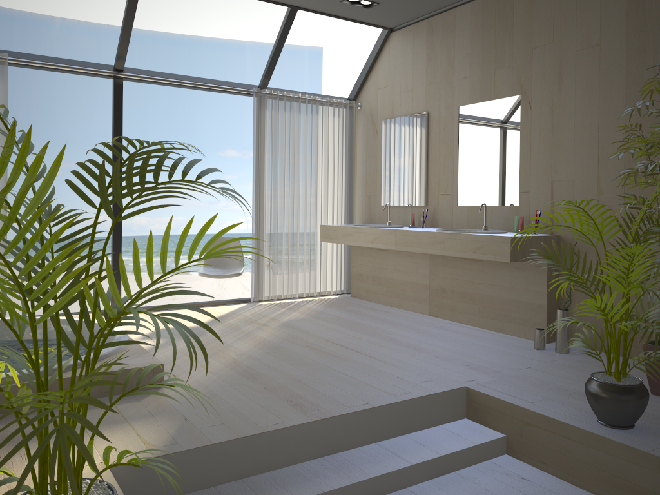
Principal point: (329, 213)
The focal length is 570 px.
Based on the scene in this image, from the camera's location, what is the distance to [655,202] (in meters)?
3.23

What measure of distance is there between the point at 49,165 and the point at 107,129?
165cm

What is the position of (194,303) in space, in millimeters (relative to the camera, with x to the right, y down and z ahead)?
(-1275, 845, 5360)

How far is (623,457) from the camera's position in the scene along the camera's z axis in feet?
7.69

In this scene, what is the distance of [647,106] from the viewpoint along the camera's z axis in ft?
9.21

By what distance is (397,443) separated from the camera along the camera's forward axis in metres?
2.74

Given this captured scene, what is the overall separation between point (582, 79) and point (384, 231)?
6.41 feet

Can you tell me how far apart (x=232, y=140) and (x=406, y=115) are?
1080 cm

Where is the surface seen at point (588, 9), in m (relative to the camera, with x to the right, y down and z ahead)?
(1.79, -1.41, 3.95)

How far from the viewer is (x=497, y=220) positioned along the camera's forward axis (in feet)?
15.1

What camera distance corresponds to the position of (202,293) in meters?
1.35

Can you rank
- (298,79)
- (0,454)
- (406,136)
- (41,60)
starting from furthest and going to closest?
(298,79) > (406,136) > (41,60) > (0,454)

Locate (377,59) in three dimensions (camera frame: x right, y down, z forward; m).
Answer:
(0.49, -1.60, 5.94)

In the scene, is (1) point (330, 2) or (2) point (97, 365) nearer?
(2) point (97, 365)

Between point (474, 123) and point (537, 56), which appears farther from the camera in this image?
point (474, 123)

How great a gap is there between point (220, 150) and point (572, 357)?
42.8 feet

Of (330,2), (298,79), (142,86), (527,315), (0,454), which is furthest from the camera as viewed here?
(298,79)

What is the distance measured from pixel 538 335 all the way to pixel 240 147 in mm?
12808

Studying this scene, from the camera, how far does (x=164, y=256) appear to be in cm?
138

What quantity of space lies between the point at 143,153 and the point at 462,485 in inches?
78.4

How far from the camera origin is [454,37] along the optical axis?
5012 millimetres

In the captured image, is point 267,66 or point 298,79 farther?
point 298,79

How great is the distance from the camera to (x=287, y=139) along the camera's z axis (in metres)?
5.73
